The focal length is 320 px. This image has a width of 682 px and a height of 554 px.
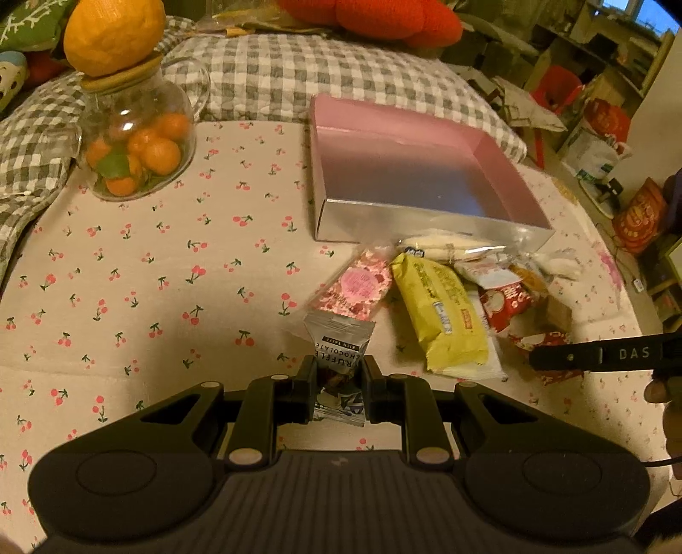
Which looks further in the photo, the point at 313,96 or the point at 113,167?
the point at 313,96

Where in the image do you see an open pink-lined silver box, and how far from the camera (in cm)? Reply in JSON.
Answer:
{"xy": [426, 222], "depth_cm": 25.6}

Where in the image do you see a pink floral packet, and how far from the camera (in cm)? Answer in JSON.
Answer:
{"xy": [356, 290], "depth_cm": 22.2}

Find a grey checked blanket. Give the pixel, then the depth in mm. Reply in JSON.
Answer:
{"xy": [298, 72], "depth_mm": 336}

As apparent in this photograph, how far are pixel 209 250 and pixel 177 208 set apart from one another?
6.4 centimetres

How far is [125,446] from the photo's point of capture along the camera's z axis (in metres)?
0.054

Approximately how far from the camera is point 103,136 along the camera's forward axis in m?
0.204

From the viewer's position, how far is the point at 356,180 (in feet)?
1.050

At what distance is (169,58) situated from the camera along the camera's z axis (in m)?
0.314

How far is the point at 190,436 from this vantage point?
0.063m

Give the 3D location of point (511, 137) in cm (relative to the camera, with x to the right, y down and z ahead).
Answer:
(29.5, -25.9, 43.7)

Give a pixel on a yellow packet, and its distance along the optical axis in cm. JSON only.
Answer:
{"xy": [439, 315], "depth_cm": 19.5}

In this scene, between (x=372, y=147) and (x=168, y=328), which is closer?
(x=168, y=328)

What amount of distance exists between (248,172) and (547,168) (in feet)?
5.058

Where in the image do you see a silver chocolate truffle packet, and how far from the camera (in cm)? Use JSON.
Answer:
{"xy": [338, 353], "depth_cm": 13.7}

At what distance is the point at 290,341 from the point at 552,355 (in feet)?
0.604

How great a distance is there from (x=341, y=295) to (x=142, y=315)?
15.1cm

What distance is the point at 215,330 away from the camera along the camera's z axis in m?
0.213

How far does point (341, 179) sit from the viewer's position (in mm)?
316

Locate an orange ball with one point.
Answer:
[113, 36]

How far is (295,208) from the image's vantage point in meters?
0.287

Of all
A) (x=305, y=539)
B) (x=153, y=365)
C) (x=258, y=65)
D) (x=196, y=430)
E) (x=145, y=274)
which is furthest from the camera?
(x=258, y=65)

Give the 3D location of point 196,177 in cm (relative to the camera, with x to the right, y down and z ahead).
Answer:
(-14.4, -11.4, 28.7)
